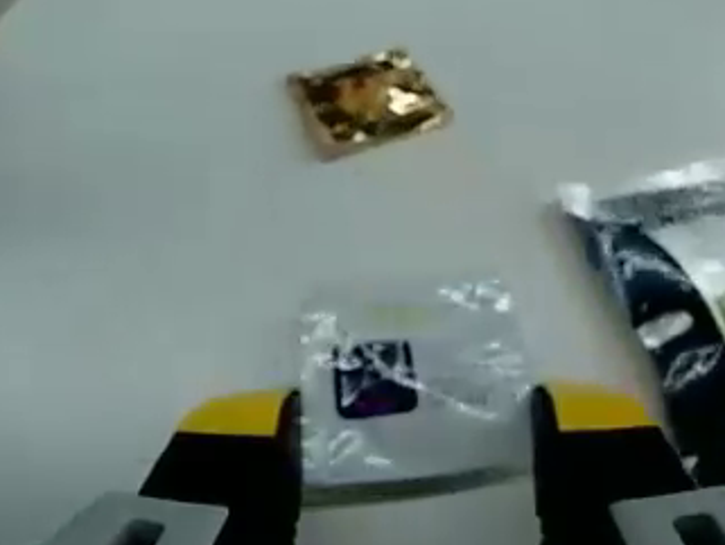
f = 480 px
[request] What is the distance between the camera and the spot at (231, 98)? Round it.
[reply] I'd say 22 cm.
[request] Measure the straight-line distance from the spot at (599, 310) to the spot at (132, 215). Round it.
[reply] My estimate is 18 cm.
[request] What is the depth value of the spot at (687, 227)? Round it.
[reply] The depth is 16 cm.
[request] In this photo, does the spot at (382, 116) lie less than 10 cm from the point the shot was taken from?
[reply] no
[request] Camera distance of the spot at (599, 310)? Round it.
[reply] I'd say 15 cm.
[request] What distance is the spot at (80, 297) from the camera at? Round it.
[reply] About 16 cm from the camera.
